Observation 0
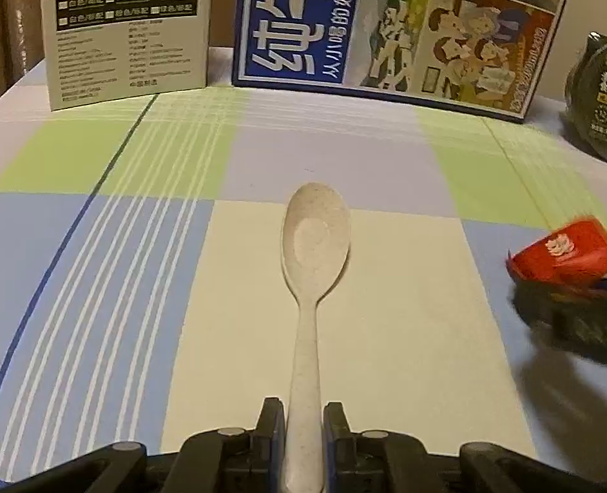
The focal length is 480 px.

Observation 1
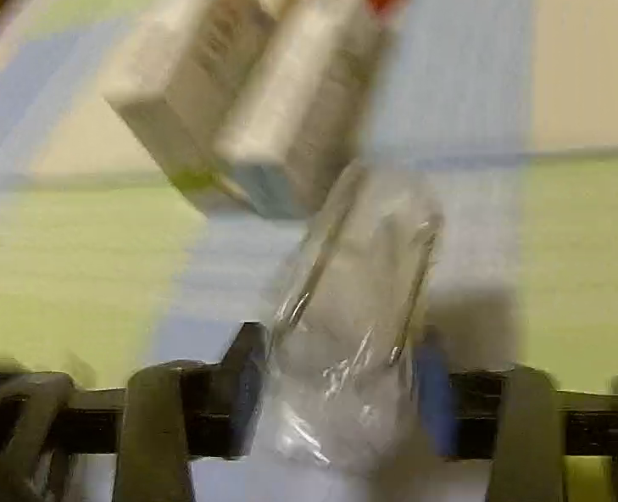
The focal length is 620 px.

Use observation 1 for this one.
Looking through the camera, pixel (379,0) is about 326 mm away.
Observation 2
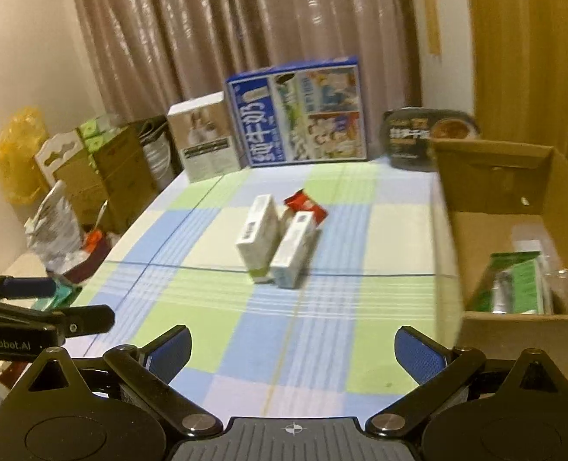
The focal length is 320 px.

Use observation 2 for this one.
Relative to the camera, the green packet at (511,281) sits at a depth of 269 mm.
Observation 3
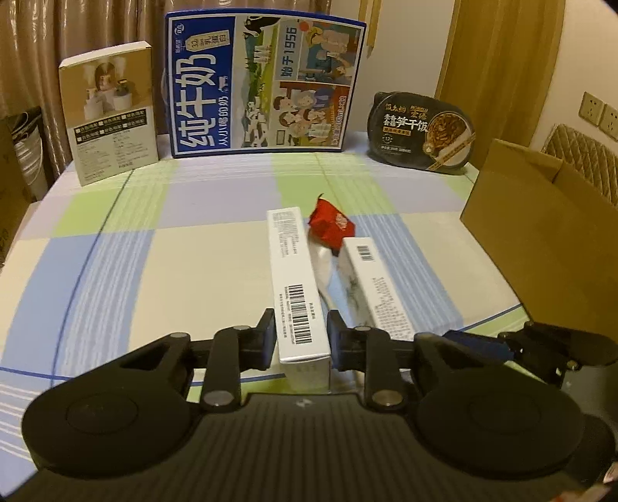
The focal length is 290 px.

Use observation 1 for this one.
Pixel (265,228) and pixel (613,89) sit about 161 mm from each other.
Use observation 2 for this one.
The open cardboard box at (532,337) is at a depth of 171 mm.
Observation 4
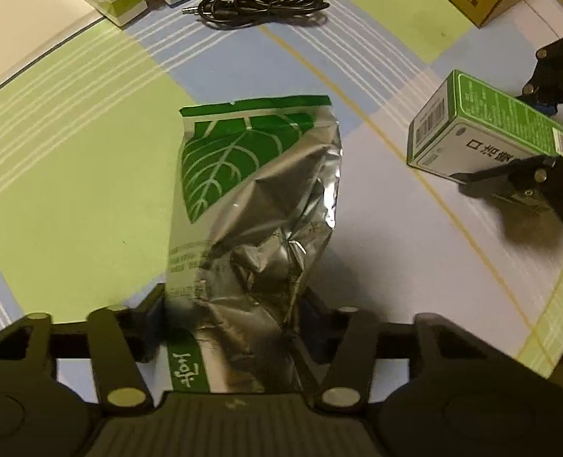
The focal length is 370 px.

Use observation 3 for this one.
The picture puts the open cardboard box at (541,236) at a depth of 221 mm.
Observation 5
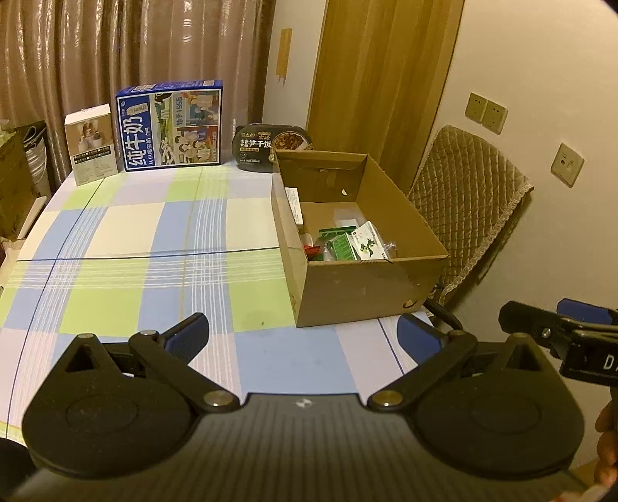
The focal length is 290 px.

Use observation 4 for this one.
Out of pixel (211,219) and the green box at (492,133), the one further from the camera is the green box at (492,133).
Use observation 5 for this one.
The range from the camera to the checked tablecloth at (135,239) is 484 mm.
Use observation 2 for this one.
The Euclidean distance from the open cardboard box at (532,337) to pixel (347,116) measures 545 mm.
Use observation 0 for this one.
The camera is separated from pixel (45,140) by 292 mm.
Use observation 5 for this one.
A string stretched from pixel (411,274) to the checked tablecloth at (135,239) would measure 483 mm.
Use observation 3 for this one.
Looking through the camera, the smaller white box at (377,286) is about 205 mm away.
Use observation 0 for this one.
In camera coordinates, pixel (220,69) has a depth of 406 mm.
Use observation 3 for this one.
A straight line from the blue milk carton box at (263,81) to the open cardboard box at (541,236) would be 387 mm long.
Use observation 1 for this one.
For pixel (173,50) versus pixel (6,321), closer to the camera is pixel (173,50).
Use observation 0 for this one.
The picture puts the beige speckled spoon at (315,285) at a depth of 215 mm.
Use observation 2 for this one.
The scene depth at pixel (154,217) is 660 mm.
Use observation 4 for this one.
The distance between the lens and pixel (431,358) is 72 mm.
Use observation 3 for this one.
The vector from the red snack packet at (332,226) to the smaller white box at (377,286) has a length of 75 mm.
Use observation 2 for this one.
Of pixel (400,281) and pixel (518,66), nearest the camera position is pixel (400,281).
